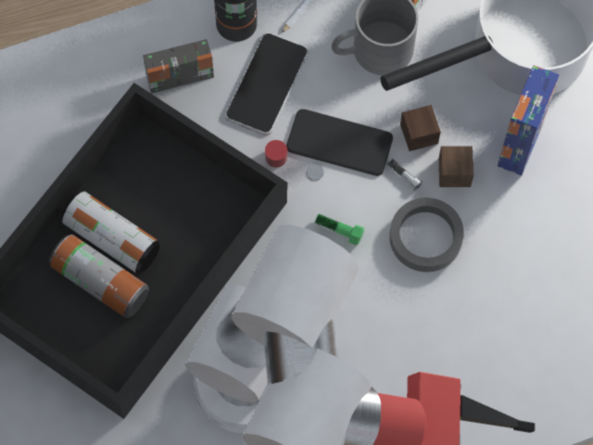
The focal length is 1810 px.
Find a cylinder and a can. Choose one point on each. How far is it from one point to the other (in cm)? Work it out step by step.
Cylinder: pixel (275, 153), depth ≈ 252.6 cm
Can: pixel (110, 232), depth ≈ 245.2 cm
Difference in the image plane ≈ 24.8 cm
Depth difference = 252.6 − 245.2 = 7.4 cm
Distance = √(difference in the image plane² + depth difference²) = √(24.8² + 7.4²) = 25.9 cm
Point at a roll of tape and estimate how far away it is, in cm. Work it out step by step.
Position in the image: (438, 210)
Edge pixels: (417, 269), (435, 198)
Span in the image = √((435 − 417)² + (269 − 198)²) = 73 px
Real span ≈ 10.5 cm
Distance = focal length × real span ÷ span in the image = 1810 × 10.5 ÷ 73 = 260.3 cm
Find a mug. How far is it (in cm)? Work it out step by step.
Position in the image: (382, 35)
Edge pixels: (335, 37), (415, 37)
Span in the image = 415 − 335 = 80 px
Real span ≈ 11.1 cm
Distance = focal length × real span ÷ span in the image = 1810 × 11.1 ÷ 80 = 251.1 cm
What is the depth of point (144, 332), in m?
2.46
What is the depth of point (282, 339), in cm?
193.4
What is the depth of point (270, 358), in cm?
194.6
